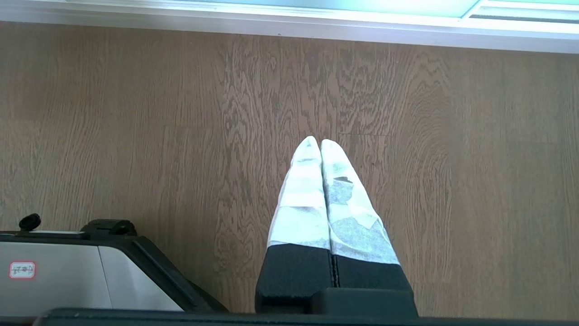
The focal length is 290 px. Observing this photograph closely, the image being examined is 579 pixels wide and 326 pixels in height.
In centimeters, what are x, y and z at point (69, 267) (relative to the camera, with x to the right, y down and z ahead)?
(-32.8, 15.4, 42.6)

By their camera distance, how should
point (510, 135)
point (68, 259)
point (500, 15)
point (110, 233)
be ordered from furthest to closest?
point (510, 135)
point (500, 15)
point (110, 233)
point (68, 259)

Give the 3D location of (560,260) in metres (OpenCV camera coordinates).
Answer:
(0.616, 0.221, 0.657)

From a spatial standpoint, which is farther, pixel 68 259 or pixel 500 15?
pixel 500 15

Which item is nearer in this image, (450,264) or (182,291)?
(182,291)

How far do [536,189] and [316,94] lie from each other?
0.555 meters

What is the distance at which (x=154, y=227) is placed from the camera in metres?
0.632

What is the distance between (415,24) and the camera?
625 millimetres

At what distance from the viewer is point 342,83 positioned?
2.191 feet

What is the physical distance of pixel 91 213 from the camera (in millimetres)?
630

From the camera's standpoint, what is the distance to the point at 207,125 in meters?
0.654

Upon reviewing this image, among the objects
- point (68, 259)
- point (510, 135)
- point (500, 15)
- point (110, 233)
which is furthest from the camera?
point (510, 135)

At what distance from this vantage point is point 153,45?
0.666m

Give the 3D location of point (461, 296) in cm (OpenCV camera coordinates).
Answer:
(37.8, 29.5, 63.9)

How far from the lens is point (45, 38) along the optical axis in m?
0.659

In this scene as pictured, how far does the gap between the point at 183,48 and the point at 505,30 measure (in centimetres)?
72.2

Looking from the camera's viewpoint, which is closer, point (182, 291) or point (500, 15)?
point (182, 291)

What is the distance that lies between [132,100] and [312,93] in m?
0.407

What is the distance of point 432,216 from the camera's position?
0.649m

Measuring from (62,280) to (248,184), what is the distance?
0.351m

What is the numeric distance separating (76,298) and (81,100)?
43.5cm

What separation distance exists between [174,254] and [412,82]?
25.94 inches

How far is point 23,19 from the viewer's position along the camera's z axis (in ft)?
2.140
